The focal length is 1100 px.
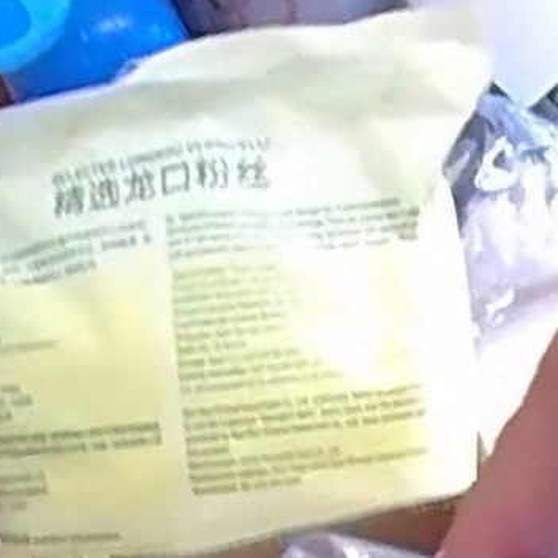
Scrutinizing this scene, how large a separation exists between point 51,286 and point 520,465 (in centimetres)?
26.2

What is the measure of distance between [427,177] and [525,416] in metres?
0.17

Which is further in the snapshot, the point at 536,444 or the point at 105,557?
the point at 105,557

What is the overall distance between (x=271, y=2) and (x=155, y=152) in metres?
0.68

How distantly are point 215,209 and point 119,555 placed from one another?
0.556 feet

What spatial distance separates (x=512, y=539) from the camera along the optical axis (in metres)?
0.35

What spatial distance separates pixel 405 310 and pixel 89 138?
17.7 centimetres

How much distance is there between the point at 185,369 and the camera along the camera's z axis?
1.649 ft

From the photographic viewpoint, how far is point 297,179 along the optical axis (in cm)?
52.9

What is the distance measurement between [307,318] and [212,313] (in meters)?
0.04

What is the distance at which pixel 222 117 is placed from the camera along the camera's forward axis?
1.761 ft

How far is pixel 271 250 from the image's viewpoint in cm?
52.0

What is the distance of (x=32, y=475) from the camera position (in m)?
0.52

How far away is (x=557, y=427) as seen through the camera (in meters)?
0.36

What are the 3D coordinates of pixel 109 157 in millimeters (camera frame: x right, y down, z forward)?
(-83, -59, 547)

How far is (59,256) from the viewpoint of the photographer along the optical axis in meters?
0.54

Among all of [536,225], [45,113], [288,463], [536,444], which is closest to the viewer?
[536,444]

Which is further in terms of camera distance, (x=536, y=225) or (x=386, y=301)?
(x=536, y=225)

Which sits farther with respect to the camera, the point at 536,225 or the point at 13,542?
the point at 536,225

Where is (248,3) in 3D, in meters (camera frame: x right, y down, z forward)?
(-0.031, -0.286, 1.178)

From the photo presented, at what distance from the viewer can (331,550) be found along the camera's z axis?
1.203 feet

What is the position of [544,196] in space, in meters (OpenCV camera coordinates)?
(0.155, -0.048, 0.641)

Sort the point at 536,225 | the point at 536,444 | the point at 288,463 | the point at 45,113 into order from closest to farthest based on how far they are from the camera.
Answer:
1. the point at 536,444
2. the point at 288,463
3. the point at 45,113
4. the point at 536,225
